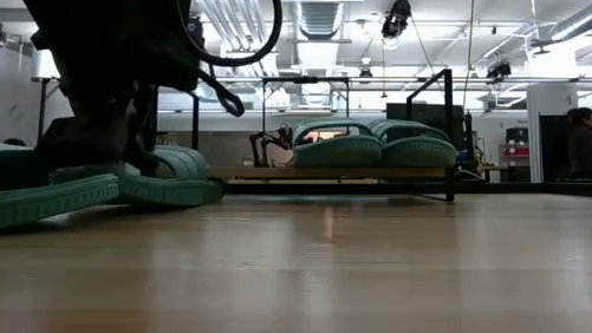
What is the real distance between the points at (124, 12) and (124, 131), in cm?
8.9
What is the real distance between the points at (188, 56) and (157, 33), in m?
0.039
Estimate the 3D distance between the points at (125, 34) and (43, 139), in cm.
9.8
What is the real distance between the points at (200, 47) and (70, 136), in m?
0.118
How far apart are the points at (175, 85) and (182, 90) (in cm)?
0.7
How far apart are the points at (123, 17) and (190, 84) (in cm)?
8.8
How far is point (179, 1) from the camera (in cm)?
24.6
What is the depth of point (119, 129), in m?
0.272
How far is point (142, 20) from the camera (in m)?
0.228
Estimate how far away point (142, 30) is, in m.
0.316
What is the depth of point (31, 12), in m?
0.267
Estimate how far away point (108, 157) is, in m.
0.263
